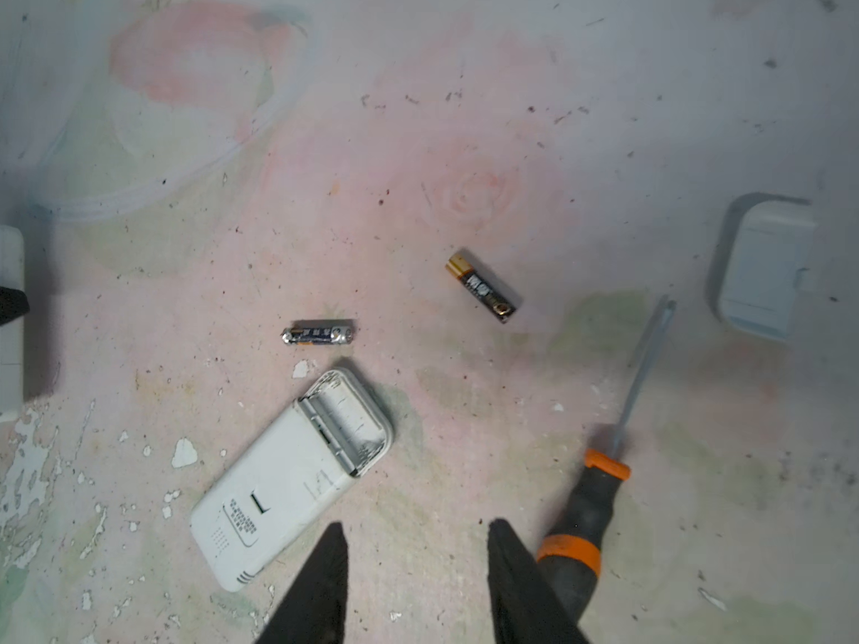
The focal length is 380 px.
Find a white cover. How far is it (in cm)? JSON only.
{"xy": [763, 266], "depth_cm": 17.2}
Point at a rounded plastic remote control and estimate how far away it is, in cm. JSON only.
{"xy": [285, 479], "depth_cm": 21.0}
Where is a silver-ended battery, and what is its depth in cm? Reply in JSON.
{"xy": [319, 334], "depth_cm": 22.0}
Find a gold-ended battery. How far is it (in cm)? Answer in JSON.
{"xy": [482, 286], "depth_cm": 19.6}
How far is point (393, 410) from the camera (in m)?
0.213
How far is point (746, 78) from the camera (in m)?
0.180
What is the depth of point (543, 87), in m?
0.205
